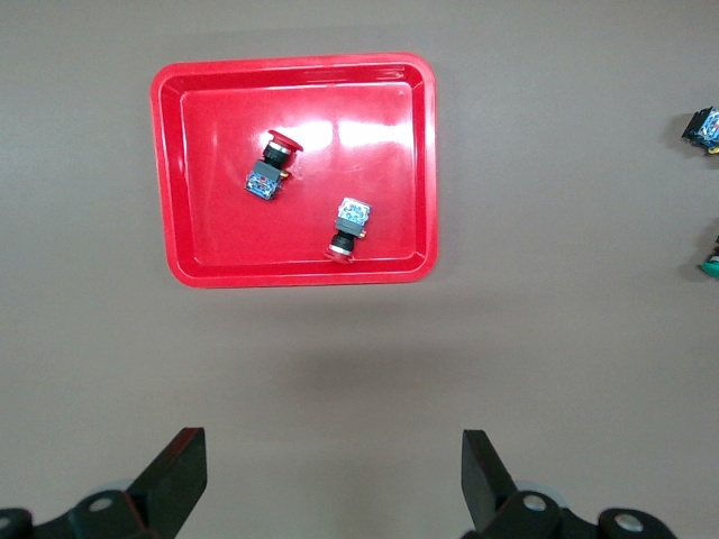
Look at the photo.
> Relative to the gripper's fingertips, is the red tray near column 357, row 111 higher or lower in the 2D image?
higher
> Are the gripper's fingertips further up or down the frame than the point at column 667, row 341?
down
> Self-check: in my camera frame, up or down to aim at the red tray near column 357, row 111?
up
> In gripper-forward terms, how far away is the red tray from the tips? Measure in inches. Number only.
15.2
